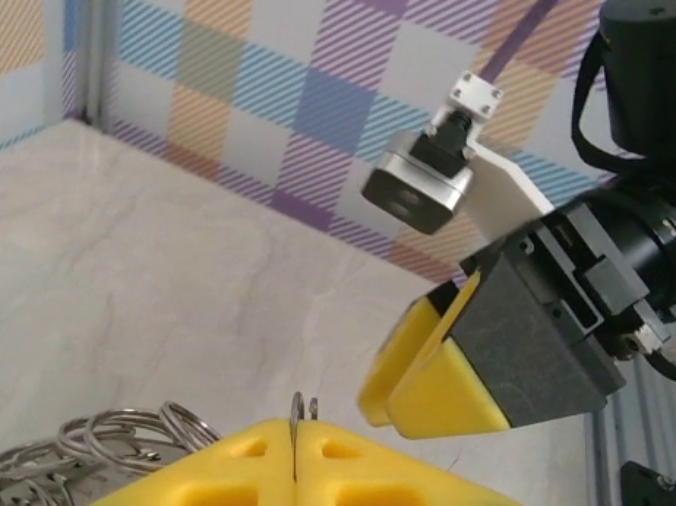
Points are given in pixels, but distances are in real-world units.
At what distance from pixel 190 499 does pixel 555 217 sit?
0.594 ft

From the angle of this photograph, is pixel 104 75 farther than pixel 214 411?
Yes

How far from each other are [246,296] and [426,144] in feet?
1.226

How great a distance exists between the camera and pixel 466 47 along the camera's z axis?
623 mm

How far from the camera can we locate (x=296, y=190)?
0.777m

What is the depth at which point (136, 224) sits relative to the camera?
2.014ft

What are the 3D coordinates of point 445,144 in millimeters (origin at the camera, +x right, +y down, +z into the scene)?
(44, -45, 241)

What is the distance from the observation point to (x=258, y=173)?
782 millimetres

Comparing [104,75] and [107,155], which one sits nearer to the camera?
[107,155]

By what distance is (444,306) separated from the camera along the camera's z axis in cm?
27.3

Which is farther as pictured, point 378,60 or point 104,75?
point 104,75

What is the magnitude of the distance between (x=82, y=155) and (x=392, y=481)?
27.88 inches

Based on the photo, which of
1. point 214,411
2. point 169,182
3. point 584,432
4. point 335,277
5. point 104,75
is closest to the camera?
point 214,411

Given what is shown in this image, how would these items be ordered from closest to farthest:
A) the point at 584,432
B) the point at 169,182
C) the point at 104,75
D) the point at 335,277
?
the point at 584,432 < the point at 335,277 < the point at 169,182 < the point at 104,75

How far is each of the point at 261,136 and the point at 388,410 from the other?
59.6 cm

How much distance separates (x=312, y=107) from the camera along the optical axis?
71.1cm

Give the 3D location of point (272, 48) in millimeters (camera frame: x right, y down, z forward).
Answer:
(-80, -249, 688)

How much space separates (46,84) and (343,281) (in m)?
0.459

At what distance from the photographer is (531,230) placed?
0.691ft

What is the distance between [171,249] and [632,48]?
0.482 meters

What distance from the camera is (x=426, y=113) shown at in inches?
26.45

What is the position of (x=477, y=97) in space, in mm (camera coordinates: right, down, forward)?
(58, -65, 243)

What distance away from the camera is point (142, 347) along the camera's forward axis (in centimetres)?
49.0
